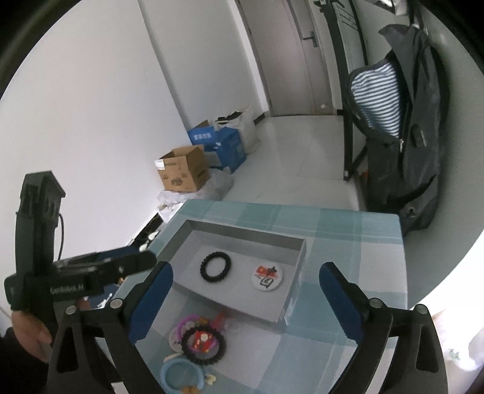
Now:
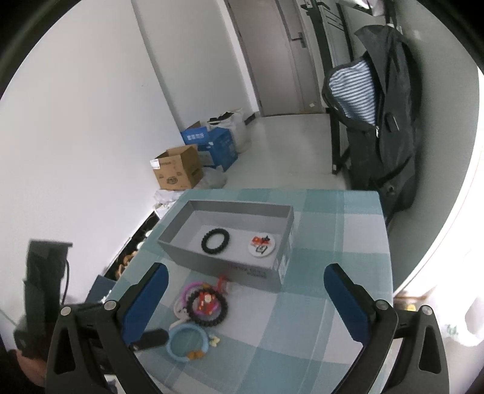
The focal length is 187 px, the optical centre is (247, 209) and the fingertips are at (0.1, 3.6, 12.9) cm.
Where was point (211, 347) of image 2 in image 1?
[207, 385]
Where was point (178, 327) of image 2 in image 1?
[173, 360]
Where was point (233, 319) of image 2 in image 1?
[232, 359]
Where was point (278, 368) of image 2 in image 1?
out of view
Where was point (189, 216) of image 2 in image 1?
[188, 236]
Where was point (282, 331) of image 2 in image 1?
[283, 374]
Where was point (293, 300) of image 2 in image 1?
[298, 343]
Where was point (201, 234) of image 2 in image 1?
[200, 257]
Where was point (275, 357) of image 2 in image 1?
out of view
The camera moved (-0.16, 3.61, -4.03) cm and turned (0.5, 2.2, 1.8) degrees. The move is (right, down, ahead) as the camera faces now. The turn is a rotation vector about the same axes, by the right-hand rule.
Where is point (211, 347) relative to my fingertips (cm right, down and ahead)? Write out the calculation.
In image 1: (207, 385)
Lens distortion: too large to triangulate
Depth ≈ 17.5 cm
Right of the camera ≈ -4.2 cm
Down from the camera ≈ 16.3 cm
From the fingertips = (right, down, depth) - fingertips = (-4.2, 16.3, 17.5) - (0.1, 3.6, 12.9) = (-4.3, 12.7, 4.6) cm
If I closed now, would that point be between the fingertips? no
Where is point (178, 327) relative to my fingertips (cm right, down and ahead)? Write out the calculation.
In image 1: (173, 360)
Lens distortion: too large to triangulate
Depth ≈ 19.3 cm
Right of the camera ≈ -8.8 cm
Down from the camera ≈ 15.0 cm
From the fingertips = (right, down, depth) - fingertips = (-8.8, 15.0, 19.3) - (0.1, 3.6, 12.9) = (-8.9, 11.4, 6.4) cm
If I closed now, would that point be between the fingertips? no
